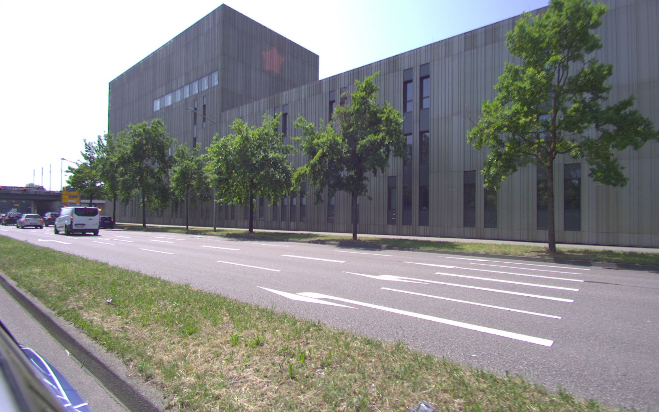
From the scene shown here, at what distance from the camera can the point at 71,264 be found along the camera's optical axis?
317 inches

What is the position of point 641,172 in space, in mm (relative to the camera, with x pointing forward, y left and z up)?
(17120, -15867, 1551)

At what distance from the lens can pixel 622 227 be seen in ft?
57.6

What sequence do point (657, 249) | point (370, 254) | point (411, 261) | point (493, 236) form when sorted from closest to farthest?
point (411, 261)
point (370, 254)
point (657, 249)
point (493, 236)

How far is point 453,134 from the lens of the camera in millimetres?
23337

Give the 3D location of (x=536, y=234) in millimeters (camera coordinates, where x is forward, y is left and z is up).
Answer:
(20000, -12417, -1694)

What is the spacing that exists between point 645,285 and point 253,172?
21225 mm

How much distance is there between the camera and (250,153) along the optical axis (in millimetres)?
26906

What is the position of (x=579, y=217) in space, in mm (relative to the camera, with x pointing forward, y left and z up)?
(18725, -13972, -682)

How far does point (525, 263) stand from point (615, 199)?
33.2 ft

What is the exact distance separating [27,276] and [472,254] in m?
14.4

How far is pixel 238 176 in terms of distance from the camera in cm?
2470

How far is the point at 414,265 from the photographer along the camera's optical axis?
433 inches

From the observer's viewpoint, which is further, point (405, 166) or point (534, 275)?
point (405, 166)

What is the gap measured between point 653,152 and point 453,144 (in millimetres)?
9910

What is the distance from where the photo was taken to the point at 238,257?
482 inches

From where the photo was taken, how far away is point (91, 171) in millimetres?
45477

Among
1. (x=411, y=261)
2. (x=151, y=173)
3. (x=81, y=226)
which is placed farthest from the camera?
(x=151, y=173)

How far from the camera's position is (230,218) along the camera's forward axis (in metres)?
40.2

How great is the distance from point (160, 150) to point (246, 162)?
1929 cm

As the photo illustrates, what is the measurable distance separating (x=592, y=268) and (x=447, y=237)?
40.7 feet

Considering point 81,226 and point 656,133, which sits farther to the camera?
point 81,226

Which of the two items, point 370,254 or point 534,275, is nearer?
point 534,275
